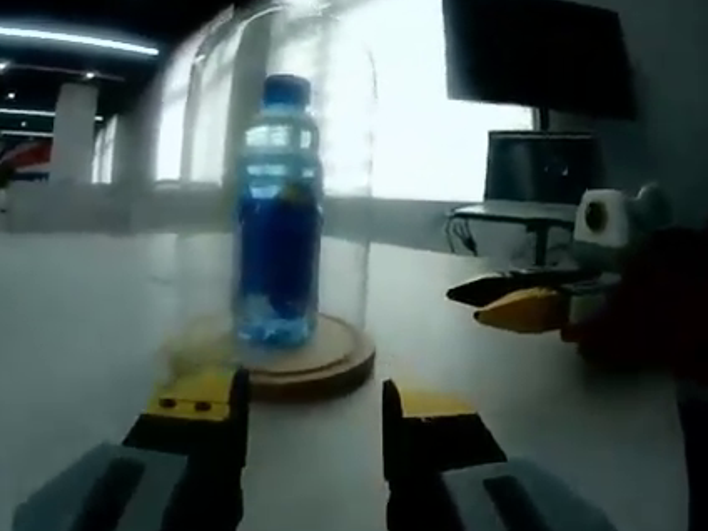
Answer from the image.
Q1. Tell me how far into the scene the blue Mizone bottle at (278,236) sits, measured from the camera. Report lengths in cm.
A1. 24.8

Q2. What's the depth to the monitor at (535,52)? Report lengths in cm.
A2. 80.5

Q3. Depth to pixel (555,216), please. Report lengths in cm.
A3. 75.2

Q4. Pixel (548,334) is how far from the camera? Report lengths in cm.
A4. 35.2

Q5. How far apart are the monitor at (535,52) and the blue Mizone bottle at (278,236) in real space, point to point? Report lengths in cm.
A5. 101.0

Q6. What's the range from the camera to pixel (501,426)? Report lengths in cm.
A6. 19.5

